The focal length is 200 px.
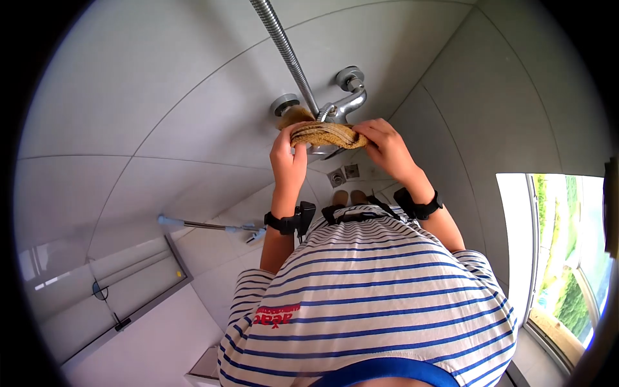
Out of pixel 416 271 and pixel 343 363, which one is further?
pixel 416 271

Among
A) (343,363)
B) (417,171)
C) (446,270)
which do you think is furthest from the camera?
(417,171)

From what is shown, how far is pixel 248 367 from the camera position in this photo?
0.14m

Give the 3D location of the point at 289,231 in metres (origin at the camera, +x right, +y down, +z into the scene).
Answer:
(-0.052, 0.047, 0.385)

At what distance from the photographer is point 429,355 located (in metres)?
0.12

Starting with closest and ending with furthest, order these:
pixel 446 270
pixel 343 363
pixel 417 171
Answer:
pixel 343 363 → pixel 446 270 → pixel 417 171

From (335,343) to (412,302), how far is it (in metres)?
0.09

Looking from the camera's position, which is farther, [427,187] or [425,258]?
[427,187]

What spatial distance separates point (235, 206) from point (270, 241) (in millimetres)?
1163

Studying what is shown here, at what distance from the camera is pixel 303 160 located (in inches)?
13.17

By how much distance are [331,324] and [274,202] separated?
0.26 metres

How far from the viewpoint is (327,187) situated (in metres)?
1.36

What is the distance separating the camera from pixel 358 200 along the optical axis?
132.4cm

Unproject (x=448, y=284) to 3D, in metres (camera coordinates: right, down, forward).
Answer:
(0.149, 0.087, 0.175)

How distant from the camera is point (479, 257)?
26.6 centimetres

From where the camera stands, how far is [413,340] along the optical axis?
133 mm

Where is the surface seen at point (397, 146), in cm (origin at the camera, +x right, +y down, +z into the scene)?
(13.7, -10.2, 30.2)

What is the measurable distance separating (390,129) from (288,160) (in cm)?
18.5

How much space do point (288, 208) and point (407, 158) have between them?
0.23 meters

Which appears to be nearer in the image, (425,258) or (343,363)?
(343,363)

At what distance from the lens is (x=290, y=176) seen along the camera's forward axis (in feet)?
1.11

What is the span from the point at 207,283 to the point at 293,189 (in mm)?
1754

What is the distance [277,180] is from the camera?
35.9cm
